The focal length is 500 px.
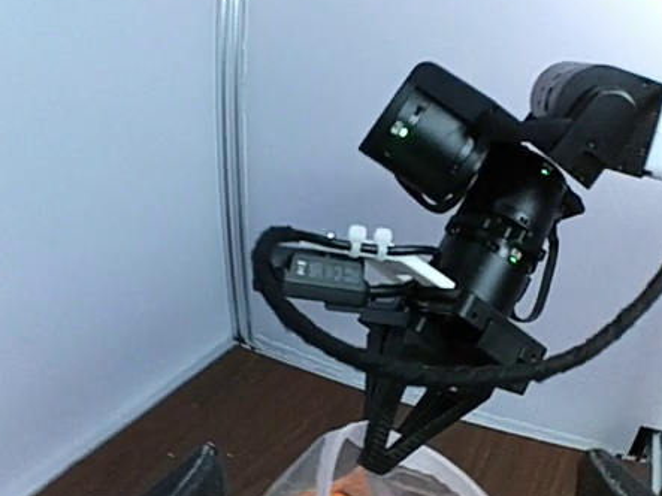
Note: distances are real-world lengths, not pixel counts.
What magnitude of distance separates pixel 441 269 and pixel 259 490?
44.7 centimetres

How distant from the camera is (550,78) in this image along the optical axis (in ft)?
0.919

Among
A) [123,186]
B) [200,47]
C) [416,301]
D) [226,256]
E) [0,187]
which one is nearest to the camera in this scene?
[416,301]

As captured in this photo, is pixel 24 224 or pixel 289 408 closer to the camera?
pixel 24 224

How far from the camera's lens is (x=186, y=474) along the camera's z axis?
8.4cm

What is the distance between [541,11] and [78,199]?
62.8 cm

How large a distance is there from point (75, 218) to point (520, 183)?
21.50 inches

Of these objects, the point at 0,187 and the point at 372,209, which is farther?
the point at 372,209

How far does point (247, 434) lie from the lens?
0.673 m

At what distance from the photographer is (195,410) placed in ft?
2.350

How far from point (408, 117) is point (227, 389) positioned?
616 millimetres

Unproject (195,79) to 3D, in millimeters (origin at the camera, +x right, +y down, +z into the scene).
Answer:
(-214, -254, 727)

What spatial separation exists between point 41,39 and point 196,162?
0.322 m

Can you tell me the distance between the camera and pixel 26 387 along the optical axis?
55.1 cm

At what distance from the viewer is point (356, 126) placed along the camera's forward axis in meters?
0.698

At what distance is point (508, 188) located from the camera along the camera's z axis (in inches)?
10.53

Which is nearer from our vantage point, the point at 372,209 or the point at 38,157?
the point at 38,157

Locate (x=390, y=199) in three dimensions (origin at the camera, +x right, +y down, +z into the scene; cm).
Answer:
(8.4, -6.9, 70.4)

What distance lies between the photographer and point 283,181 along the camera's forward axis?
787 millimetres

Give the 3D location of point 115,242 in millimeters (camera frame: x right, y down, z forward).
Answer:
(-300, -4, 660)

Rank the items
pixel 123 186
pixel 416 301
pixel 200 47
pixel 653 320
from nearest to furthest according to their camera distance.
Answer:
pixel 416 301 < pixel 653 320 < pixel 123 186 < pixel 200 47

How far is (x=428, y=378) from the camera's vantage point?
9.51 inches

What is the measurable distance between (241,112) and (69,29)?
323mm
